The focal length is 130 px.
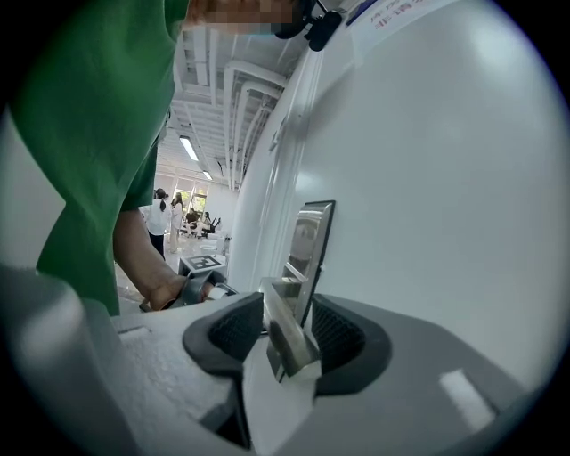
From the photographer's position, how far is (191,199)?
4609mm

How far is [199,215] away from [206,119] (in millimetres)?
3976

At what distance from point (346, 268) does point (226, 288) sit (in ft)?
0.506

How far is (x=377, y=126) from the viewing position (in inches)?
4.80

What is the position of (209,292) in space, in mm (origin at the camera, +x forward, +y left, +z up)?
(151, 99, -88)

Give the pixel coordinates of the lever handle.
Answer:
(289, 338)

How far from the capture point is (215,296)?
0.149m

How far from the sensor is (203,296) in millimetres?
144

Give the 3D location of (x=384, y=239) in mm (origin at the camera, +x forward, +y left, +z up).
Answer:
(108, -92, -13)

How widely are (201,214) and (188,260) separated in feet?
17.914

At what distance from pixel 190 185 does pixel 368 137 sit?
608.7 cm

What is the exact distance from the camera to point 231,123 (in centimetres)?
136.2

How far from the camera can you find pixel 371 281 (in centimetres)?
11.1

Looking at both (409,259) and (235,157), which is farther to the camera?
(235,157)

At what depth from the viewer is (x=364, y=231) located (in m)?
0.130

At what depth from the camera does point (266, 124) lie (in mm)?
1213

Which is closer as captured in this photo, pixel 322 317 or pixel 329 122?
pixel 322 317

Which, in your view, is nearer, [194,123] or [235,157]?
[194,123]
